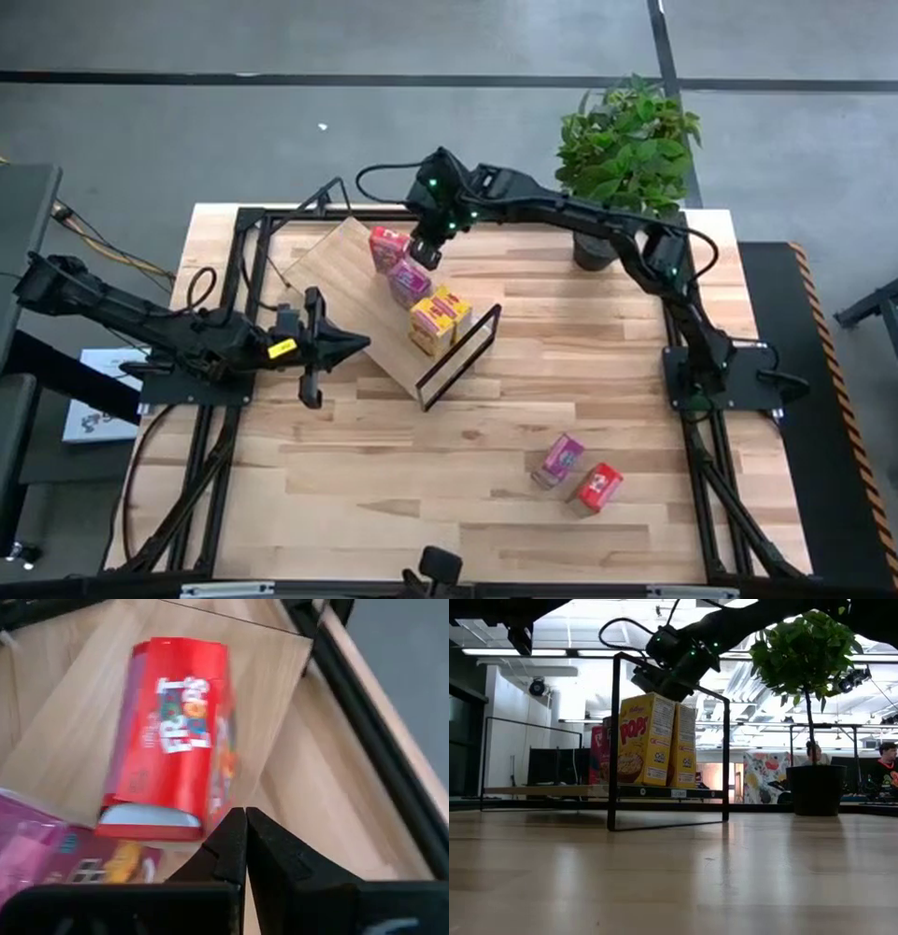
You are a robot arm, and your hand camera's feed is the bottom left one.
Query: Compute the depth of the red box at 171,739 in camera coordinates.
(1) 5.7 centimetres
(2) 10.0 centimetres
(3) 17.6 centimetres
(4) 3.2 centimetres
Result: 2
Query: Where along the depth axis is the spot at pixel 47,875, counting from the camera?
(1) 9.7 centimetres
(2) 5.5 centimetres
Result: 1
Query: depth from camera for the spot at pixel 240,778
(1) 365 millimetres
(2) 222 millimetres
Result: 2
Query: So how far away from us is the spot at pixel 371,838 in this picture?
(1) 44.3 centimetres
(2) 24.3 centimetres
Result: 2
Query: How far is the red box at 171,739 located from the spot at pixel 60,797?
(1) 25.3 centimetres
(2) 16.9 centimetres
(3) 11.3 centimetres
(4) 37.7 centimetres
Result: 2
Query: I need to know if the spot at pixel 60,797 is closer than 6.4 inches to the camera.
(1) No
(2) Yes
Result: 1
